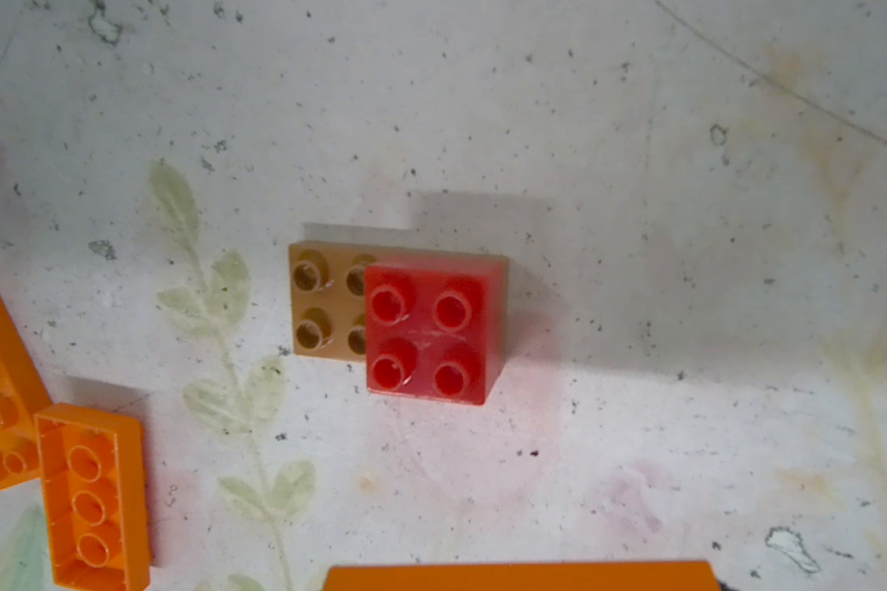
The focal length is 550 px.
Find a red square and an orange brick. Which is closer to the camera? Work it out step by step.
Red square: at (434, 297), depth ≈ 13.3 cm
Orange brick: at (92, 443), depth ≈ 18.4 cm
Depths: 13.3 < 18.4
Answer: red square
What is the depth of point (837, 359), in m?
0.149
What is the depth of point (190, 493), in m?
0.197
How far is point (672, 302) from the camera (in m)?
0.153
